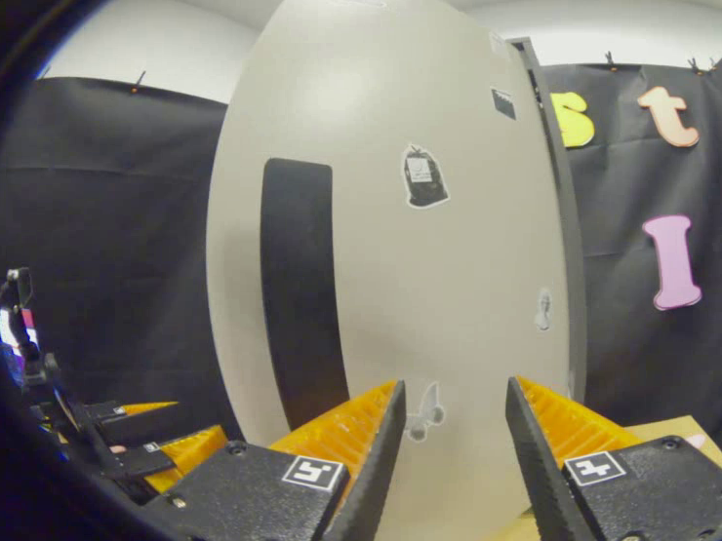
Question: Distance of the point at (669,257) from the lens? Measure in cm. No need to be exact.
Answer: ~52 centimetres

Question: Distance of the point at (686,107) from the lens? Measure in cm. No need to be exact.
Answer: ~42 centimetres

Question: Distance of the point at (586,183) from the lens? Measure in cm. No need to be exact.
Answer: ~71 centimetres

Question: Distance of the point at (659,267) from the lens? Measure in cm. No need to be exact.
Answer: ~55 centimetres

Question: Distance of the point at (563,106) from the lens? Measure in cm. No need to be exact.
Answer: ~73 centimetres

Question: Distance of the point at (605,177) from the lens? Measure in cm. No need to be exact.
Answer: ~66 centimetres

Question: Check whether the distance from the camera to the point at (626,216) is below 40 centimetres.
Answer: No

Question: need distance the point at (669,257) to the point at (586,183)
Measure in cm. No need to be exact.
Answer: ~36 centimetres

